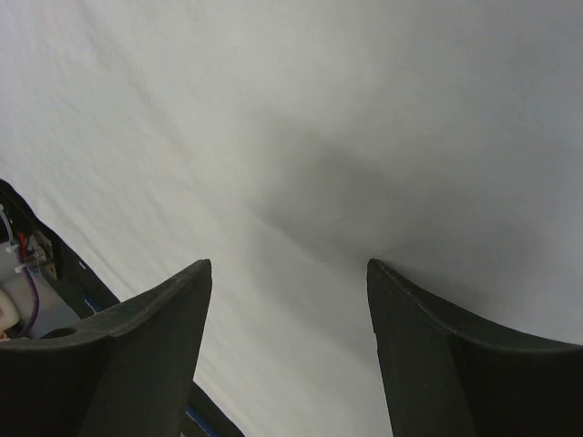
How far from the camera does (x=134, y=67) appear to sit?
0.190 meters

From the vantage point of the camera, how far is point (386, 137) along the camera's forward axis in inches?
4.92

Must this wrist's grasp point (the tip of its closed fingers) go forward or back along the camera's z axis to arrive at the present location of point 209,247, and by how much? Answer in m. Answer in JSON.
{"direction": "forward", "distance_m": 0.063}

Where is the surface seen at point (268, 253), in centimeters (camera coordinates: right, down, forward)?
(-1.2, 1.6, 18.4)

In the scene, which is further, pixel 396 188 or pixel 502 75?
pixel 396 188

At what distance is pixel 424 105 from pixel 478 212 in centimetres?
3.9

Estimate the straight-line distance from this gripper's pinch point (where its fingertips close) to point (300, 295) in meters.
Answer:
0.038

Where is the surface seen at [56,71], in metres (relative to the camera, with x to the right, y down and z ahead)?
(-0.159, -0.102, 0.238)

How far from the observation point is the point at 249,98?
0.154 meters

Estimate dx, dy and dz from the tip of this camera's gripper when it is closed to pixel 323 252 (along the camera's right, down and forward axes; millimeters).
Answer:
(16, -6, 13)

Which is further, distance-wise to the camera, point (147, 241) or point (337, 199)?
point (147, 241)

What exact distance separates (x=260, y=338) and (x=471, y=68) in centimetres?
17.9

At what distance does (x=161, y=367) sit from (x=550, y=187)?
0.392ft

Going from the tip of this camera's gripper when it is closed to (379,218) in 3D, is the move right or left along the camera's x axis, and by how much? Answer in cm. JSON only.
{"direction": "right", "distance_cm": 3.5}

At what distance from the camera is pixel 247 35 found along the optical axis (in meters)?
0.142

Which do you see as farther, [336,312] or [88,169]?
[88,169]

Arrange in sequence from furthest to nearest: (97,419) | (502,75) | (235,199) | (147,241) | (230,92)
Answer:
(147,241)
(235,199)
(230,92)
(502,75)
(97,419)

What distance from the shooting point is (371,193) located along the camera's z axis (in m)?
0.137

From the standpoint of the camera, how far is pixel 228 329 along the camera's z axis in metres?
0.237

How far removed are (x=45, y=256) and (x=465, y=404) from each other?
45.5 centimetres

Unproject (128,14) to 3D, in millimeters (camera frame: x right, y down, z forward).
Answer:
(-81, -104, 177)

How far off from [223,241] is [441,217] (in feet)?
0.394

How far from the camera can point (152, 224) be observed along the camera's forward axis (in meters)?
0.241

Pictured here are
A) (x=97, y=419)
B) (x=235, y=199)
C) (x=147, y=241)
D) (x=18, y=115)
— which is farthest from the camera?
(x=18, y=115)

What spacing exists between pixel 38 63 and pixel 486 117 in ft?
0.943

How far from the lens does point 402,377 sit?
102 millimetres

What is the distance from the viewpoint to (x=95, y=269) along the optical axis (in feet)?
1.104
